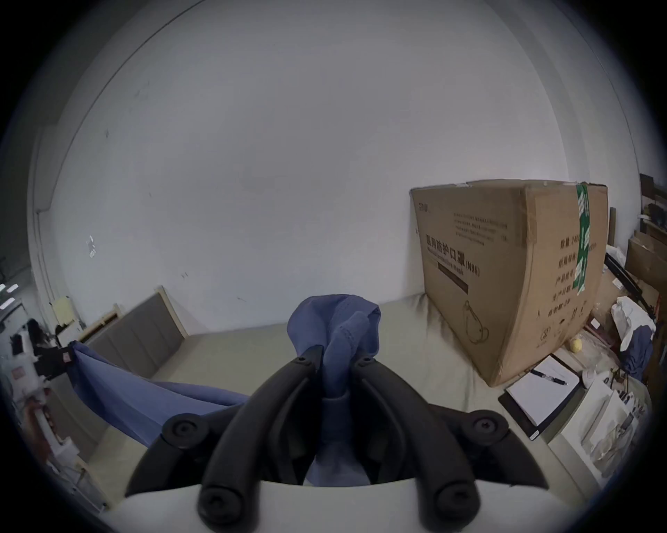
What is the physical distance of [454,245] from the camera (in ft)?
1.68

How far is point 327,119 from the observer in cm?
69.2

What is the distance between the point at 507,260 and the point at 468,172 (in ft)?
2.29

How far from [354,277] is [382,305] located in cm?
19.4

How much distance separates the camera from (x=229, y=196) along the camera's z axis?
80.5cm

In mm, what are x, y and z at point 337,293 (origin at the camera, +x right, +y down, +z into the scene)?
(18, 127, 944)

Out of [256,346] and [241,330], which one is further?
[241,330]

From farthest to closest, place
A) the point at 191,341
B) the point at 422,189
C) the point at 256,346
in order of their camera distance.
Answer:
the point at 191,341 → the point at 256,346 → the point at 422,189

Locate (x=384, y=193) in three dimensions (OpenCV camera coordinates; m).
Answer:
(0.219, -0.317, 0.792)

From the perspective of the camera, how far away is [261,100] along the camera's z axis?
25.79 inches

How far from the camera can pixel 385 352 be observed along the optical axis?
2.042ft

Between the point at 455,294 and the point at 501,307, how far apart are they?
242mm

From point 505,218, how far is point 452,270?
32.3cm

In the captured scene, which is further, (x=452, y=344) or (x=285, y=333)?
(x=285, y=333)

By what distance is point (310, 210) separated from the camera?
824 millimetres

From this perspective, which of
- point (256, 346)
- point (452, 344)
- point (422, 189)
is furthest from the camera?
point (256, 346)

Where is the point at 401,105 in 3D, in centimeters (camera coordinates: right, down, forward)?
(30.0, -71.6, 65.1)

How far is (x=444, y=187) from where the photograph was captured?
0.48 metres

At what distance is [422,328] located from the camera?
0.68 meters

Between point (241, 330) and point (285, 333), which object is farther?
point (241, 330)

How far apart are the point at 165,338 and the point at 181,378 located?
37.2cm

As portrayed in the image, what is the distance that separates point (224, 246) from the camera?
34.71 inches

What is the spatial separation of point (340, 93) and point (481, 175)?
2.517 feet
